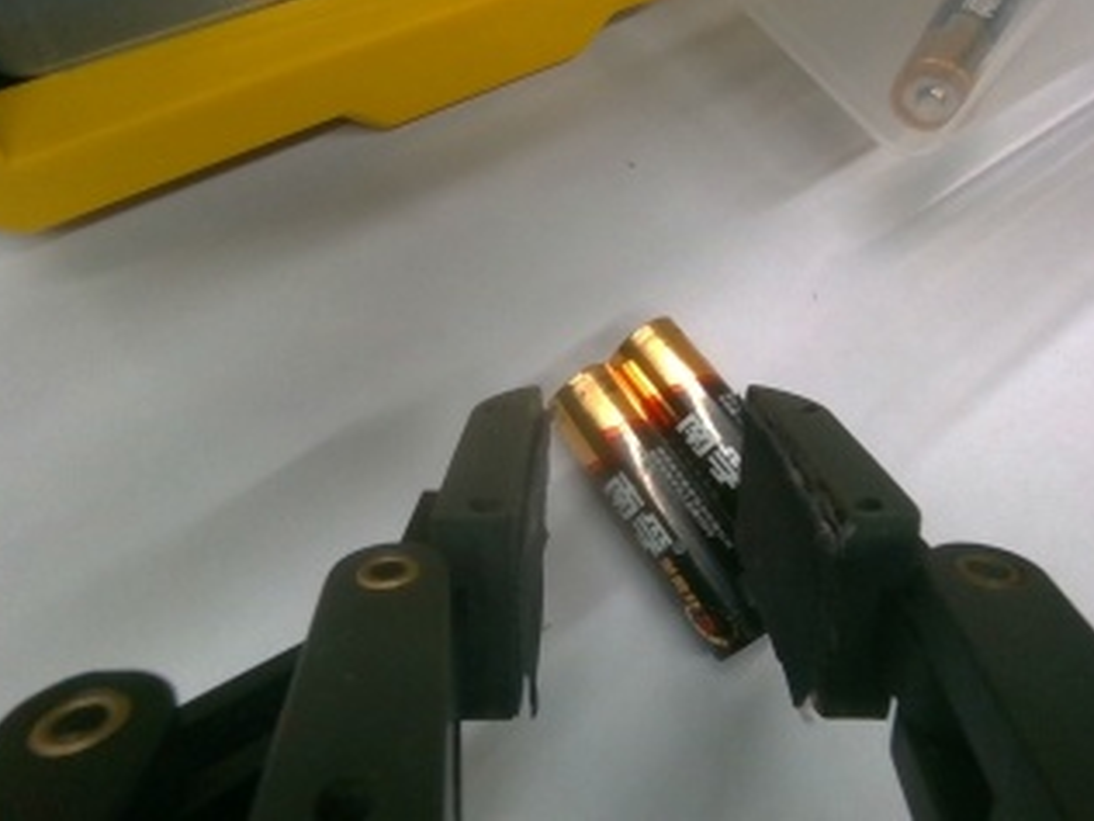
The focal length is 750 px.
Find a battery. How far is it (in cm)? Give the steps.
Location: (666, 514)
Opposite edges: (572, 382), (753, 636)
Size in the image = √((753 − 572)² + (636 − 382)²) = 312 px
Actual size ≈ 4.9 cm
Depth = focal length × actual size ÷ size in the image = 750 × 4.9 ÷ 312 = 11.8 cm
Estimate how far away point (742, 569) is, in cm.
11.5
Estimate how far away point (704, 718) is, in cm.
11.6
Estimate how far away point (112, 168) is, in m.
0.126
